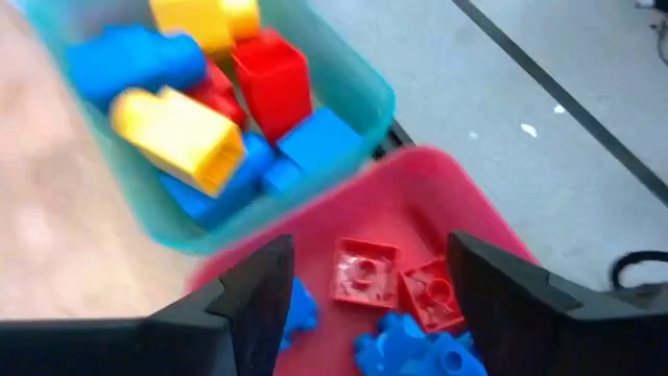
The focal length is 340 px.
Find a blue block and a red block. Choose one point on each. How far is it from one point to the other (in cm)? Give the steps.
Blue block: at (324, 137), depth ≈ 18.1 cm
Red block: at (269, 63), depth ≈ 17.1 cm
Offset across the image ≈ 4.5 cm
Depth offset = 18.1 − 17.1 = 1.0 cm
Distance = √(offset across the image² + depth offset²) = √(4.5² + 1.0²) = 4.6 cm
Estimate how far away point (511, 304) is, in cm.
7.0
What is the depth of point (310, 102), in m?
0.184
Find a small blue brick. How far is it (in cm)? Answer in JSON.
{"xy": [210, 210], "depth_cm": 17.0}
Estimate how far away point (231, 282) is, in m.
0.073
